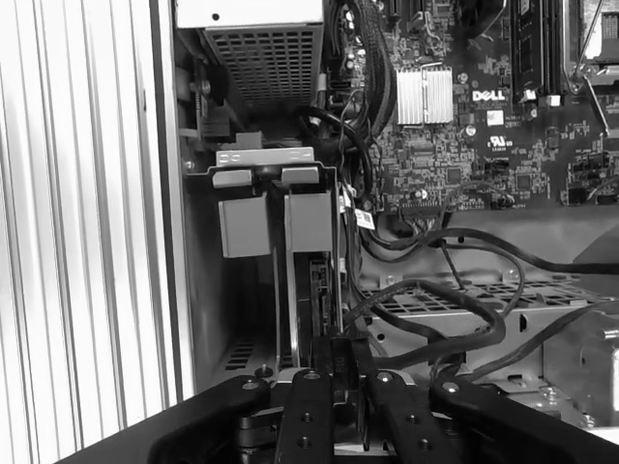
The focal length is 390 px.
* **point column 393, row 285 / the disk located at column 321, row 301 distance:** 12 cm
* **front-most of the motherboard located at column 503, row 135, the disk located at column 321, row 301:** the disk
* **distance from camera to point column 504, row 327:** 22 cm
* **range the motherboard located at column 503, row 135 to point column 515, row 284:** 12 cm
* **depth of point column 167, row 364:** 34 cm
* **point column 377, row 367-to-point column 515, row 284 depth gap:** 19 cm
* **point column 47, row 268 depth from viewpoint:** 33 cm
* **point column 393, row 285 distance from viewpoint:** 29 cm
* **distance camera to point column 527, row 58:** 29 cm
